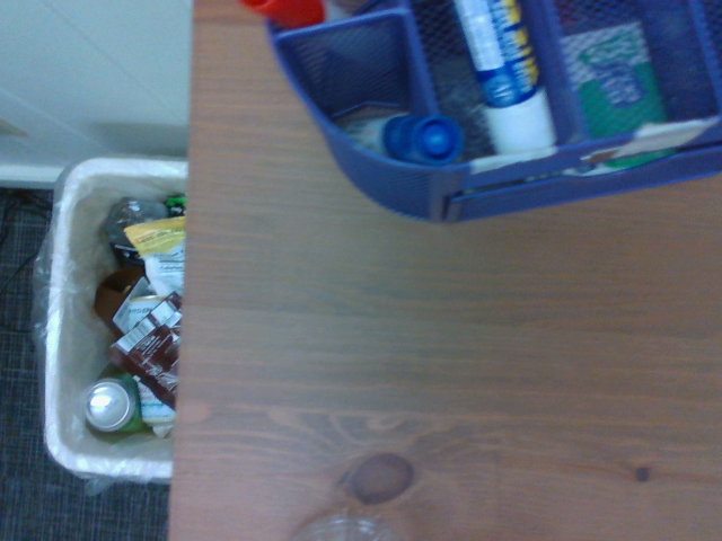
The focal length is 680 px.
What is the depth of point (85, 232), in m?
0.72
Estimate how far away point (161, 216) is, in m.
0.76
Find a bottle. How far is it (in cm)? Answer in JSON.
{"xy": [517, 113], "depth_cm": 22.8}
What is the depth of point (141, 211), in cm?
75.5
